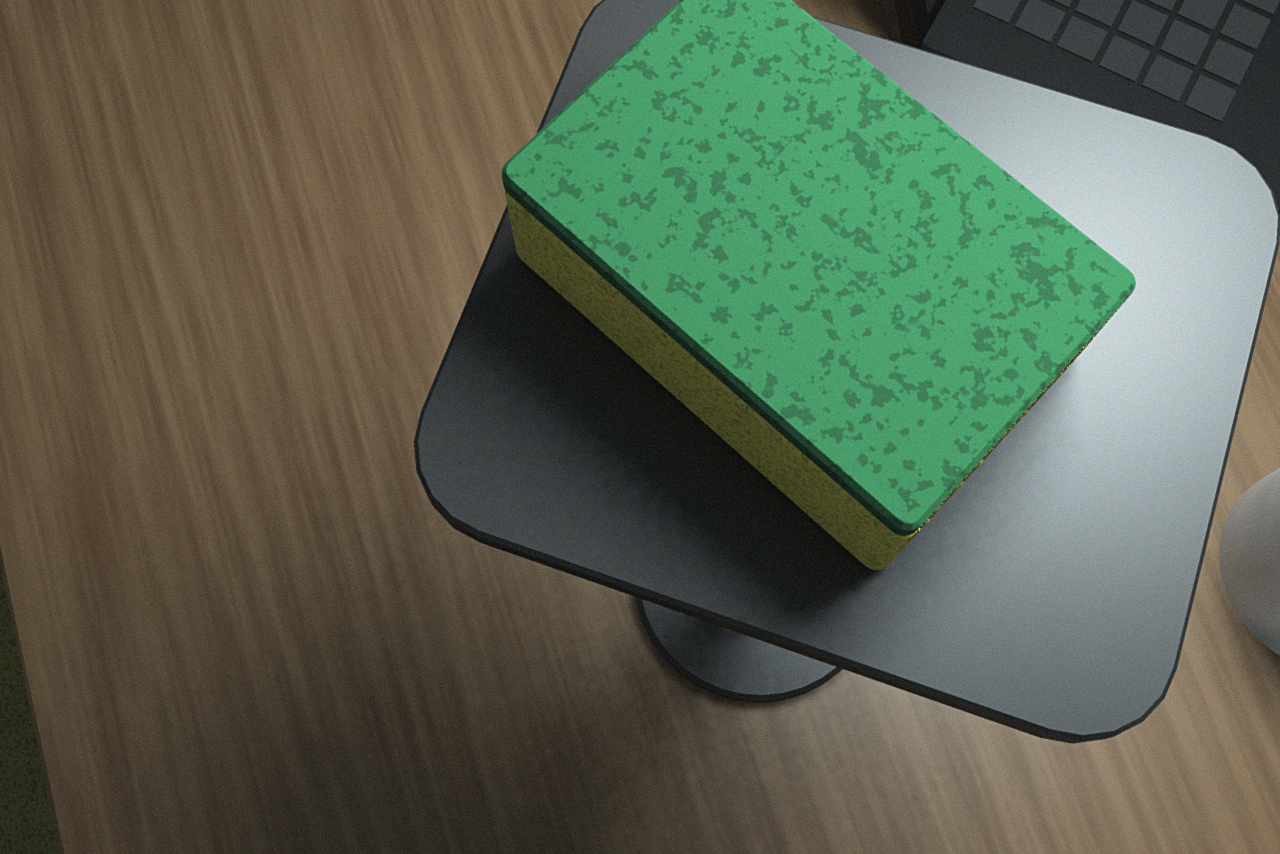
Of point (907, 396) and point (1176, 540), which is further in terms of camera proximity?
point (1176, 540)

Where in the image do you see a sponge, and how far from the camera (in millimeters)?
(808,261), 256 millimeters

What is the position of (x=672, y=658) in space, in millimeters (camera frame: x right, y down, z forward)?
(12, 85, 530)

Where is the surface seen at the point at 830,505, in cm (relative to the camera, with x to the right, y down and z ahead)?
(3.4, 1.4, 26.2)

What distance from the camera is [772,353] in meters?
0.25

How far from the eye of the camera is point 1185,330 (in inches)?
11.46

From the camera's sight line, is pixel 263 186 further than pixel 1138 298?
Yes

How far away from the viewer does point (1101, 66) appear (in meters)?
0.60

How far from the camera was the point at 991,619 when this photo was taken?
10.78 inches

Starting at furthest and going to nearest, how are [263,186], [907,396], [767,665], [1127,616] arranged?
[263,186] > [767,665] > [1127,616] > [907,396]

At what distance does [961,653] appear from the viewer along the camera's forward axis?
0.27 meters

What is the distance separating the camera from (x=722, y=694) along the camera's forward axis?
1.730 ft

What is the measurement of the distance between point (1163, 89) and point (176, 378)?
41.4cm

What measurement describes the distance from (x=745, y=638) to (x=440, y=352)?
0.16 metres

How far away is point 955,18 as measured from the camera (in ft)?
1.98

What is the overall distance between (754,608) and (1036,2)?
16.43 inches

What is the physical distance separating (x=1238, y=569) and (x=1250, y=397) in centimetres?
7.6

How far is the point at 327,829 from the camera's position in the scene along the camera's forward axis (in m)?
0.52
